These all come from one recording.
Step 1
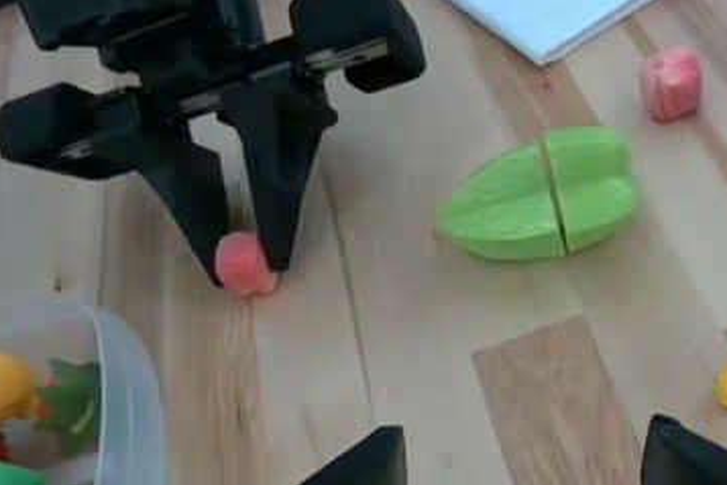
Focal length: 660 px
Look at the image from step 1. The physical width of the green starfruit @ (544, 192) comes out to 4.4 cm.
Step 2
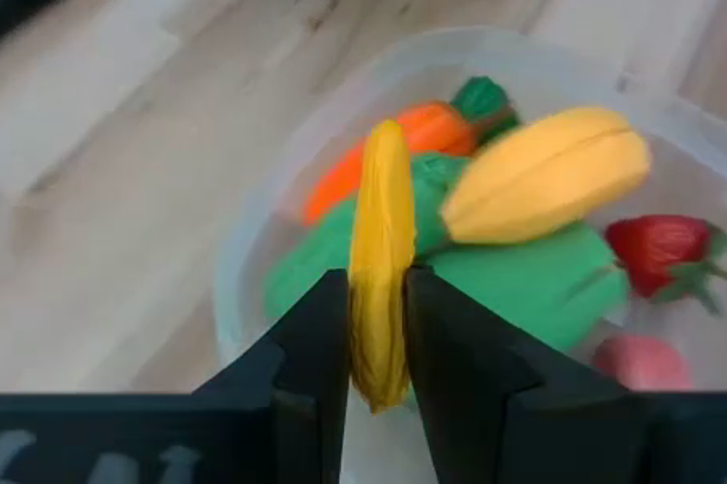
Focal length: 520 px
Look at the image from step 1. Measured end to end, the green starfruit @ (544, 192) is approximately 7.3 cm.
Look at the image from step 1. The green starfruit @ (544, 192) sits 24.5 cm from the camera.
